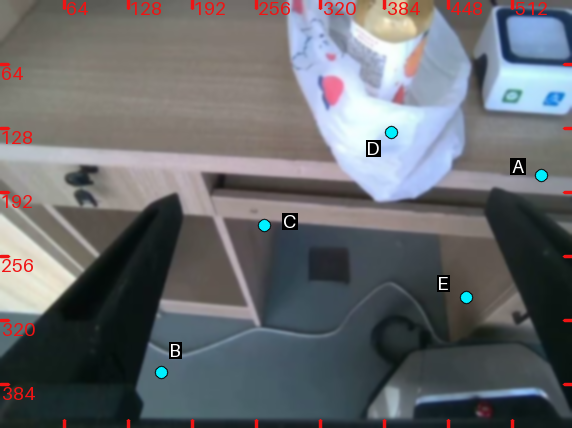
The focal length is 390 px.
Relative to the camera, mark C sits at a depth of 90.3cm.
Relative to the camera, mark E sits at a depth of 84.6cm.
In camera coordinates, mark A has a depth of 38.7cm.
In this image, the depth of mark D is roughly 32.0cm.
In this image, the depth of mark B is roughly 93.5cm.
